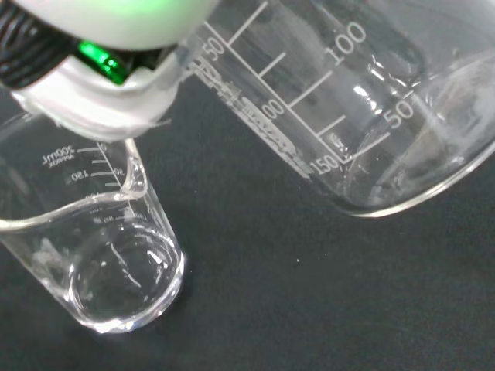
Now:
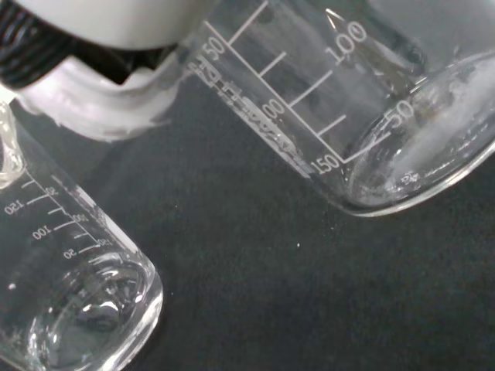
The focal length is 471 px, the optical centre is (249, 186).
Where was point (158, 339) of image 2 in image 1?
[179, 307]
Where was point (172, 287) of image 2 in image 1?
[190, 265]
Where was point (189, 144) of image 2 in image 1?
[207, 131]
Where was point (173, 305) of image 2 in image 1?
[192, 282]
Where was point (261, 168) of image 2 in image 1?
[273, 179]
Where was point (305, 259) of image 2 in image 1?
[302, 273]
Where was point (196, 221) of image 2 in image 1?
[212, 212]
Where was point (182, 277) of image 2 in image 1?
[200, 260]
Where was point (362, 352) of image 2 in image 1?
[336, 356]
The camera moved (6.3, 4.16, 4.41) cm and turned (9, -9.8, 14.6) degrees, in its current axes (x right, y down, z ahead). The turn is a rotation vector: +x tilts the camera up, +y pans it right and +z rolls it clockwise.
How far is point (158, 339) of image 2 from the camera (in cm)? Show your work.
In image 1: (179, 307)
Lens distortion: small
Corrected for the turn = (179, 307) rotated by (-9, 9.8, -14.6) degrees = (302, 393)
Shift in x = 302 − 158 = 144 px
Pixels from centre = 302 − 249 = 53 px
Depth = (focal length × move right − pixels from centre × move ahead) / shift = (471 × 6.3 − 53 × 4.41) / 144 = (2967.3 − 233.73) / 144 = 2733.57 / 144 = 19.0 cm
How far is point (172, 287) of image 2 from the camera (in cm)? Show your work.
In image 1: (190, 265)
Lens distortion: small
Corrected for the turn = (190, 265) rotated by (-9, 9.8, -14.6) degrees = (302, 345)
Shift in x = 302 − 172 = 130 px
Pixels from centre = 302 − 249 = 53 px
Depth = (focal length × move right − pixels from centre × move ahead) / shift = (471 × 6.3 − 53 × 4.41) / 130 = (2967.3 − 233.73) / 130 = 2733.57 / 130 = 21.0 cm
